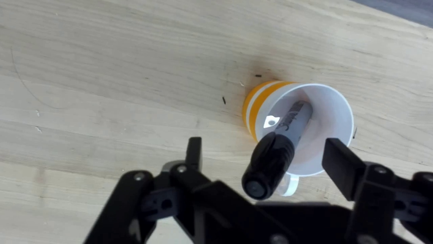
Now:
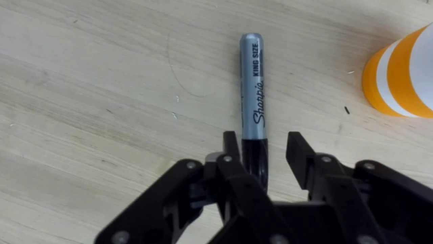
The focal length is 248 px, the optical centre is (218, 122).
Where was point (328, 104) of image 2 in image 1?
[185, 103]
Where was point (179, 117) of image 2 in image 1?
[43, 129]
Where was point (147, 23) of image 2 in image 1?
out of view
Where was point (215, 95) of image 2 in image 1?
[76, 105]
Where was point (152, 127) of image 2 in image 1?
[18, 142]
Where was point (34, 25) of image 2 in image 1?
out of view
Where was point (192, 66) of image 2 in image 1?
[45, 80]
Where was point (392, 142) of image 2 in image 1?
[243, 129]
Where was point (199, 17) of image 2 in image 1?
[40, 27]
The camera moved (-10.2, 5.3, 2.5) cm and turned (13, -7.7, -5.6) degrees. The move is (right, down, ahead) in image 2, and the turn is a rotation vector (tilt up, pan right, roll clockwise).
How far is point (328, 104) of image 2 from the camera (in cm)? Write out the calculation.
In image 1: (185, 103)
Lens distortion: small
Corrected for the turn = (185, 103) rotated by (-13, 7.7, 5.6) degrees = (218, 158)
Parallax in x = 218 - 328 = -110 px
Pixels from centre = 218 - 218 = 0 px
Depth = (focal length * move right - pixels from centre * move ahead) / parallax = (248 * (-10.2) - 0 * 2.5) / (-110) = (-2529.6 - 0) / (-110) = -2529.6 / (-110) = 23.0 cm
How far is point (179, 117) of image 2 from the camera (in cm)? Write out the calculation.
In image 1: (43, 129)
Lens distortion: small
Corrected for the turn = (43, 129) rotated by (-13, 7.7, 5.6) degrees = (83, 169)
Parallax in x = 83 - 179 = -96 px
Pixels from centre = 83 - 218 = -135 px
Depth = (focal length * move right - pixels from centre * move ahead) / parallax = (248 * (-10.2) - (-135) * 2.5) / (-96) = (-2529.6 - (-337.5)) / (-96) = -2192.1 / (-96) = 22.8 cm
